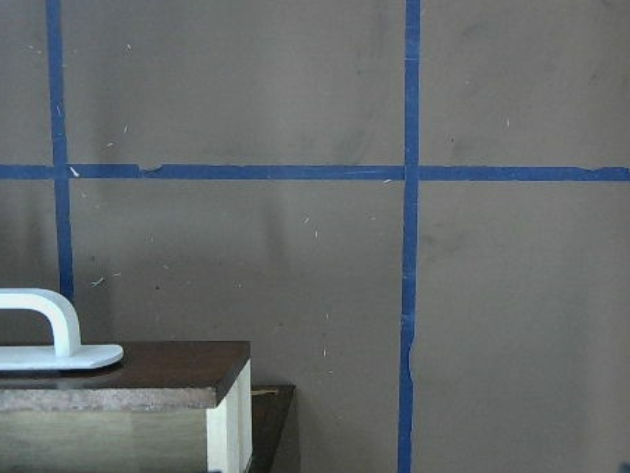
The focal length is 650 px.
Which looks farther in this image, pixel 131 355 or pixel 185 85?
pixel 185 85

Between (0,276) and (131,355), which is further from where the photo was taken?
(0,276)

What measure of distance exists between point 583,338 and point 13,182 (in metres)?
0.418

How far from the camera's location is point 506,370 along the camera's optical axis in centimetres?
45.8

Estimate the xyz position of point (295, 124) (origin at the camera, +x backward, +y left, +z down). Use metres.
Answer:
(-0.448, 0.013, -0.077)

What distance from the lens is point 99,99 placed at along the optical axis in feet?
1.496

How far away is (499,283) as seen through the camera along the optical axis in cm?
45.0

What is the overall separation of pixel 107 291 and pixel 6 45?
18.0cm

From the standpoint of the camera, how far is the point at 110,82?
45.4 cm

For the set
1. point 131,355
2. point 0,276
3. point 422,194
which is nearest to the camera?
point 131,355

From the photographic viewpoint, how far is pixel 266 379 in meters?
0.473

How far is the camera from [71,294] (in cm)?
47.6

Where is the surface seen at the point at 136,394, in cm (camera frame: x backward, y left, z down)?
(-30.2, 8.1, 7.2)

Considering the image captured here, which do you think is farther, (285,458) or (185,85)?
(285,458)

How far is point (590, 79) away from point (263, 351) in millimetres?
297

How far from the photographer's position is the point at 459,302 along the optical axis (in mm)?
454

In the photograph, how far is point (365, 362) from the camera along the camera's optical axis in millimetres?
465

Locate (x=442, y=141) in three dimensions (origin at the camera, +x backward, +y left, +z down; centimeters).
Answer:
(-44.1, -8.8, -6.6)

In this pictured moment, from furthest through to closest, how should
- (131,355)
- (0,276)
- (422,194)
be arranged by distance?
(0,276)
(422,194)
(131,355)

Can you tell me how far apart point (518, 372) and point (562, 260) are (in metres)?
0.087

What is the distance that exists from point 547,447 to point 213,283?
27.3cm

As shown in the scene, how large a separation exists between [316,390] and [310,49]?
241mm

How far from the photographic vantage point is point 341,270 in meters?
0.458
